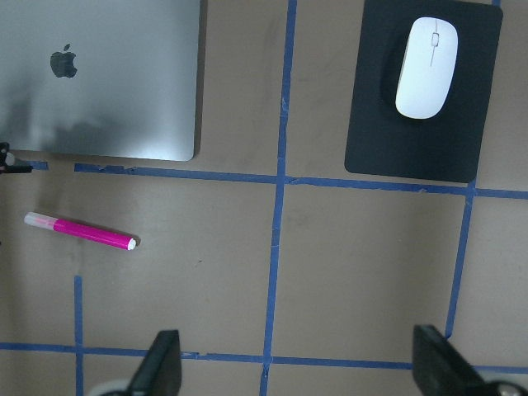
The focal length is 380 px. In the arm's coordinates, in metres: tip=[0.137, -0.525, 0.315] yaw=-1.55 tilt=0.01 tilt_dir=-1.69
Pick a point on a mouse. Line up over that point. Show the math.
Mouse: at (430, 58)
Where the gripper would land: (273, 220)
Gap right in the image ≈ 0.176 m
Gap up in the image ≈ 0.186 m
Image right, in the arm's axes = (cos(yaw), sin(yaw)) = (cos(-1.55), sin(-1.55)) = (0.021, -1.000)
Image up, in the arm's axes = (-sin(yaw), cos(yaw)) = (1.000, 0.021)
Move = gap right × image right + gap up × image up = 0.176 × (0.021, -1.000) + 0.186 × (1.000, 0.021) = (0.190, -0.172) m
Target = tip + move = (0.137, -0.525) + (0.190, -0.172) = (0.327, -0.697) m
Distance to move = √(0.190² + (-0.172)²) = 0.256 m
Lined up before the move (within 0.02 m)? 0.256 ≥ 0.02, so no
